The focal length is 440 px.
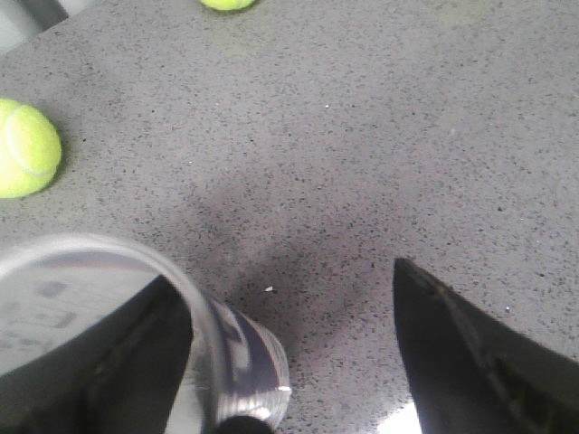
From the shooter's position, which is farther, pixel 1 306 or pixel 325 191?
pixel 325 191

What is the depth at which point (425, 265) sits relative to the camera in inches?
11.73

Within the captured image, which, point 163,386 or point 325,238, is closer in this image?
point 163,386

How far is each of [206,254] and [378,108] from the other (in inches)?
6.53

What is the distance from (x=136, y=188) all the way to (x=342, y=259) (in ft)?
0.513

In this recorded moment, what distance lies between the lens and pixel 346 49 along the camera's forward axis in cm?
35.2

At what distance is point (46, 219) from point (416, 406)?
29.3 cm

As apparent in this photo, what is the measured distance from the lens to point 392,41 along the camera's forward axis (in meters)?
0.353

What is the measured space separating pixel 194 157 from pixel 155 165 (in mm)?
29

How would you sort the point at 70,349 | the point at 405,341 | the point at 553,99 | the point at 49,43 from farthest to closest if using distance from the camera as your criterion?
the point at 49,43 → the point at 553,99 → the point at 405,341 → the point at 70,349

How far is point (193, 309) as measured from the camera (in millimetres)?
128

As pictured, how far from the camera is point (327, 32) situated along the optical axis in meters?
0.358

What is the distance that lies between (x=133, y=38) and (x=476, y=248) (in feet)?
1.003

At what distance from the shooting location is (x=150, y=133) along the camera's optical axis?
33.7 centimetres

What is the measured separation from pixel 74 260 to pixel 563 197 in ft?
1.005

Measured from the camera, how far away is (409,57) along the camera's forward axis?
1.140ft

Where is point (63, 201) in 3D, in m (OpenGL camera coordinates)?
(-0.162, -0.002, -0.322)

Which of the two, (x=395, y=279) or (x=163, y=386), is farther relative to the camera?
(x=395, y=279)

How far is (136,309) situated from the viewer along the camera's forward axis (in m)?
0.094

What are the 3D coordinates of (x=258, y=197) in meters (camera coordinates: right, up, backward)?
(-0.023, 0.001, -0.318)

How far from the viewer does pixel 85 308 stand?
0.139 metres

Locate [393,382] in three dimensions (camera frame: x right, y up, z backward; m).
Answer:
(0.063, -0.113, -0.277)

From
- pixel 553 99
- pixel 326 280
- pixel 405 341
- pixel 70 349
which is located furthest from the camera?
pixel 553 99
